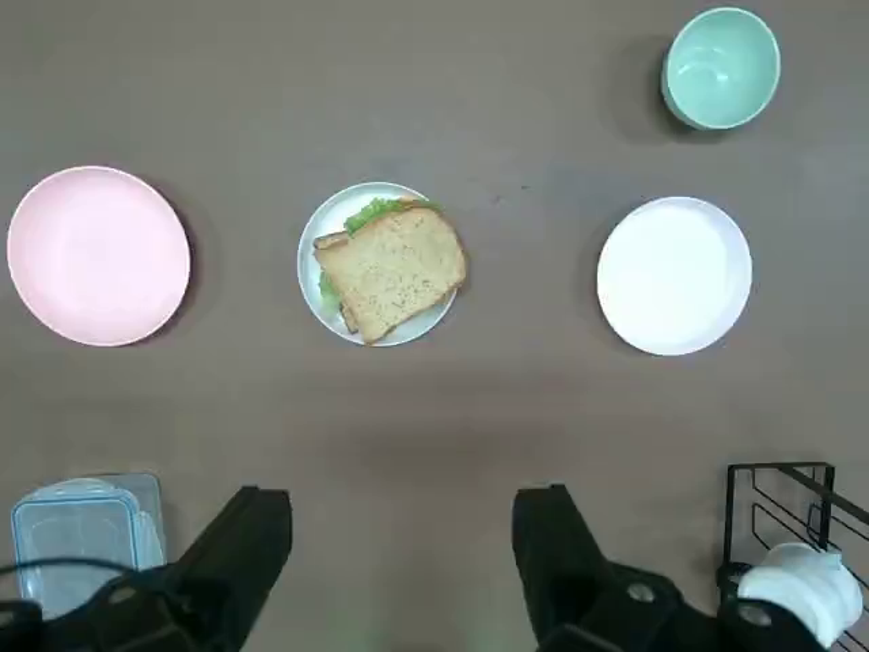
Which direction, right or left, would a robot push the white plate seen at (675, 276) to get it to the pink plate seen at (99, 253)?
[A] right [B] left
[B]

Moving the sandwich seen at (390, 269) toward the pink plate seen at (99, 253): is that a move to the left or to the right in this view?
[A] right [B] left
[B]

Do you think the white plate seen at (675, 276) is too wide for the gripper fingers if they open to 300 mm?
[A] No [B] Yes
[A]

